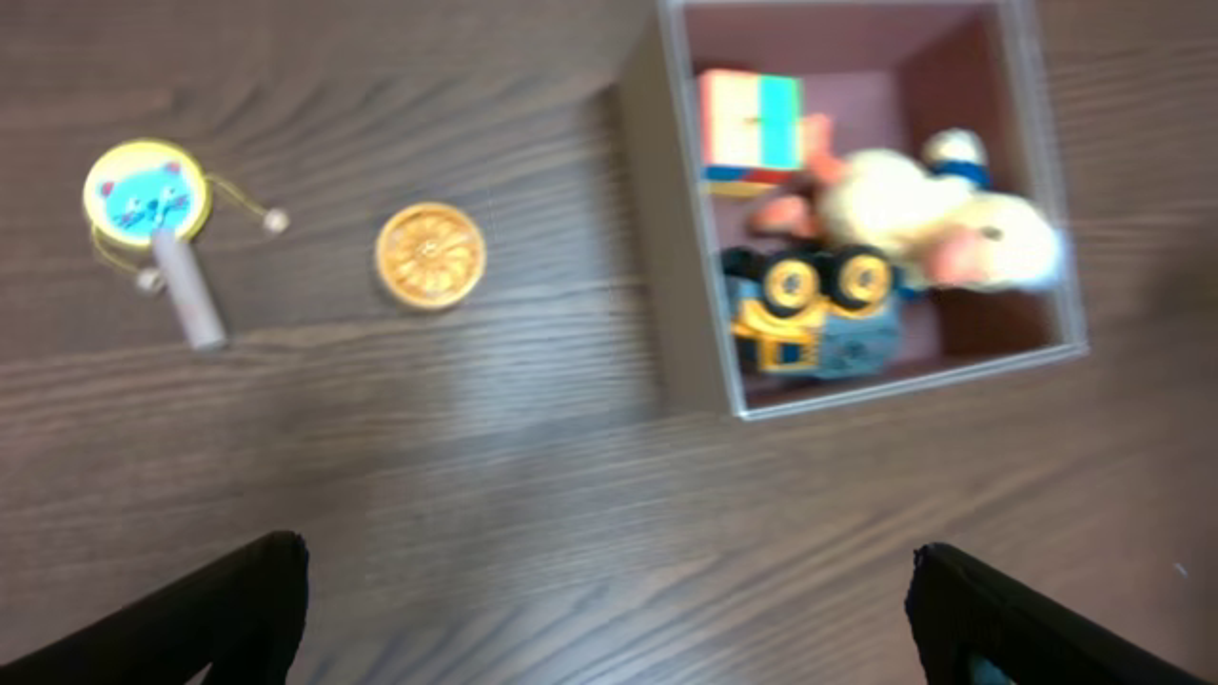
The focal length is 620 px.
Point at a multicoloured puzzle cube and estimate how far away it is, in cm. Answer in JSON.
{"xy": [750, 101], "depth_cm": 31.3}
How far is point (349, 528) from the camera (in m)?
0.305
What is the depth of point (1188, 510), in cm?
43.5
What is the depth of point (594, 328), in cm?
34.0
